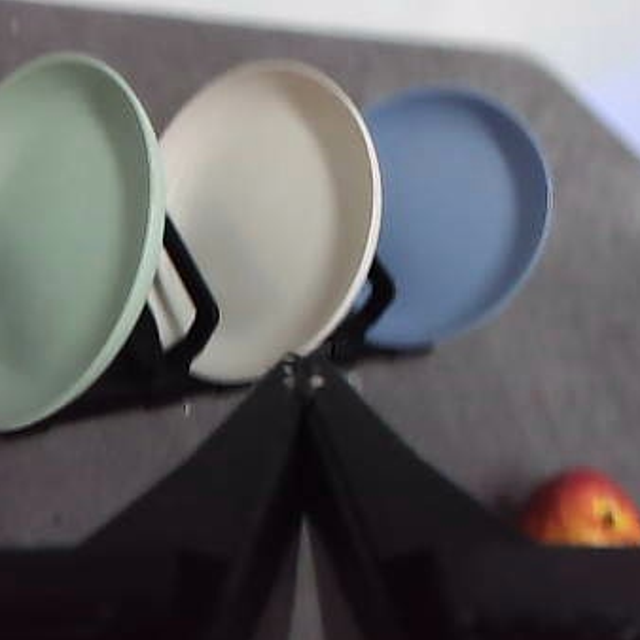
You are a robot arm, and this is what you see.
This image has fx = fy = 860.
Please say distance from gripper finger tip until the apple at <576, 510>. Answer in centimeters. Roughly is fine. about 43 centimeters
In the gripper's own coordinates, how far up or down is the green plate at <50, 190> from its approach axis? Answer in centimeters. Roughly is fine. down: 9 centimeters
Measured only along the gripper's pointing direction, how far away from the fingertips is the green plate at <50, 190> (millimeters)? about 337 millimeters
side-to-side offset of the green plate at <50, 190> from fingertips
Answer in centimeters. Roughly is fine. left: 14 centimeters
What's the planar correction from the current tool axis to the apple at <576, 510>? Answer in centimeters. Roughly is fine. right: 16 centimeters, down: 27 centimeters
